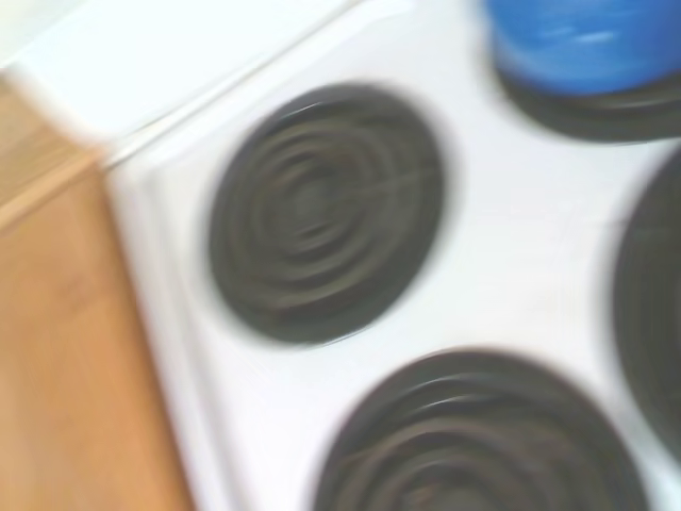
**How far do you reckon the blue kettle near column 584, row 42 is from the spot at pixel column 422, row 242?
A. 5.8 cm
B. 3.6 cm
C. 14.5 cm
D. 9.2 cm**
C

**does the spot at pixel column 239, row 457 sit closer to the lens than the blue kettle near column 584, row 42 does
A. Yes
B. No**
B

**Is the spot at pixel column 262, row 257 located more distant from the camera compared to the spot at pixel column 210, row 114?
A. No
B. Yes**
A

